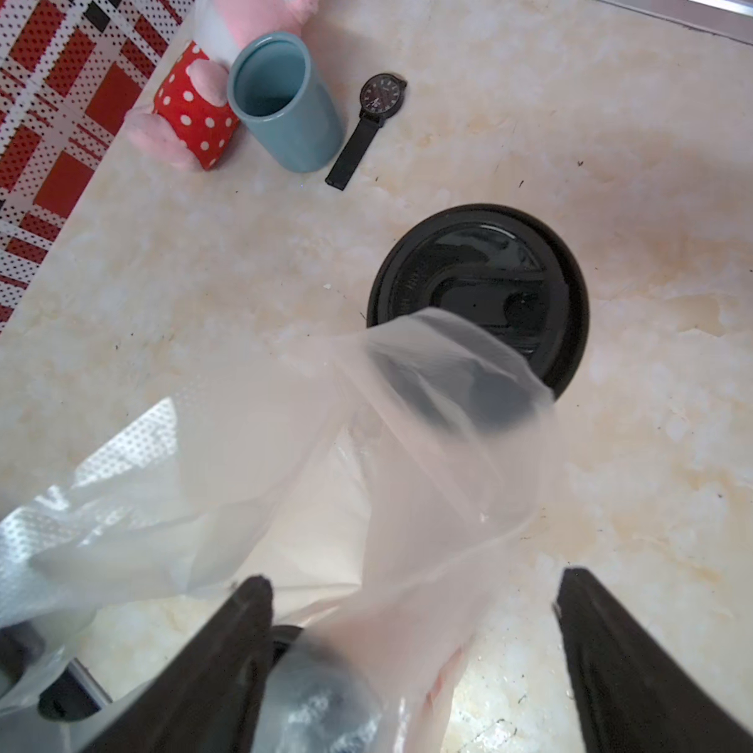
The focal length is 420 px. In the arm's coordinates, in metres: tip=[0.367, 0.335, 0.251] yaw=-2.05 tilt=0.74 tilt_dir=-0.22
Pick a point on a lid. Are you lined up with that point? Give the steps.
Lid: at (481, 262)
Going straight down, the gripper lands at: (487, 521)
Gap right in the picture ~ 0.015 m
Gap up in the picture ~ 0.102 m
Picture right, in the arm's axes = (cos(yaw), sin(yaw)) = (cos(-2.05), sin(-2.05)) = (-0.461, -0.887)
Picture up, in the arm's axes = (-sin(yaw), cos(yaw)) = (0.887, -0.461)
Move = gap right * picture right + gap up * picture up = 0.015 * (-0.461, -0.887) + 0.102 * (0.887, -0.461) = (0.084, -0.060) m
Target = tip + move = (0.367, 0.335) + (0.084, -0.060) = (0.451, 0.275) m
Length of the move = sqrt(0.084**2 + (-0.060)**2) = 0.103 m
Lined up (within 0.02 m)? 0.103 >= 0.02, so no
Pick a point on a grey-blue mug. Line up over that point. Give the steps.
Grey-blue mug: at (293, 134)
Going straight down, the gripper lands at: (487, 521)
Gap right in the picture ~ -0.146 m
Gap up in the picture ~ 0.292 m
Picture right, in the arm's axes = (cos(yaw), sin(yaw)) = (cos(-2.05), sin(-2.05)) = (-0.461, -0.887)
Picture up, in the arm's axes = (-sin(yaw), cos(yaw)) = (0.887, -0.461)
Move = gap right * picture right + gap up * picture up = -0.146 * (-0.461, -0.887) + 0.292 * (0.887, -0.461) = (0.326, -0.005) m
Target = tip + move = (0.367, 0.335) + (0.326, -0.005) = (0.693, 0.330) m
Length of the move = sqrt(0.326**2 + (-0.005)**2) = 0.326 m
Lined up before moving (within 0.02 m)? 0.326 >= 0.02, so no
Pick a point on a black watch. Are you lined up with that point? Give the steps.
Black watch: at (381, 98)
Going straight down, the gripper lands at: (487, 521)
Gap right in the picture ~ -0.082 m
Gap up in the picture ~ 0.348 m
Picture right, in the arm's axes = (cos(yaw), sin(yaw)) = (cos(-2.05), sin(-2.05)) = (-0.461, -0.887)
Picture up, in the arm's axes = (-sin(yaw), cos(yaw)) = (0.887, -0.461)
Move = gap right * picture right + gap up * picture up = -0.082 * (-0.461, -0.887) + 0.348 * (0.887, -0.461) = (0.346, -0.088) m
Target = tip + move = (0.367, 0.335) + (0.346, -0.088) = (0.713, 0.247) m
Length of the move = sqrt(0.346**2 + (-0.088)**2) = 0.357 m
Lined up (within 0.02 m)? 0.357 >= 0.02, so no
